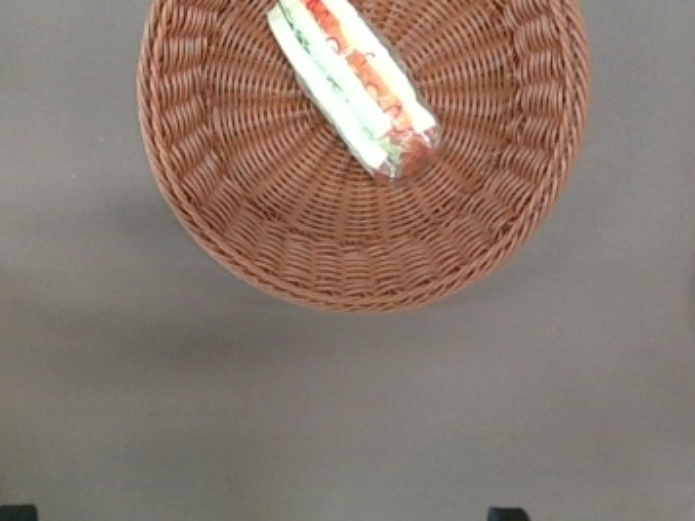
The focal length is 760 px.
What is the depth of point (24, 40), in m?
0.534
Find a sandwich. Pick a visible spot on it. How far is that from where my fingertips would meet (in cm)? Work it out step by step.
Where the fingertips would meet: pixel (269, 518), depth ≈ 16.3 cm
Sandwich: pixel (352, 69), depth ≈ 44.7 cm
Forward = object depth - fingertip depth = 44.7 - 16.3 = 28.4 cm
Right of the fingertips ≈ 2.8 cm
Down from the fingertips ≈ -17.4 cm
Distance = √(forward² + right² + down²) = √(28.4² + 2.8² + (-17.4)²) = 33.4 cm
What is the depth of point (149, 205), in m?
0.571
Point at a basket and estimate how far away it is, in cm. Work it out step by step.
Location: (221, 205)
Edge pixels: (137, 81), (588, 81)
Size in pixels = 588 - 137 = 451 px
True size ≈ 29.0 cm
Distance from the camera = focal length · true size / size in pixels = 760 · 29.0 / 451 = 48.9 cm
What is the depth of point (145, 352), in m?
0.609
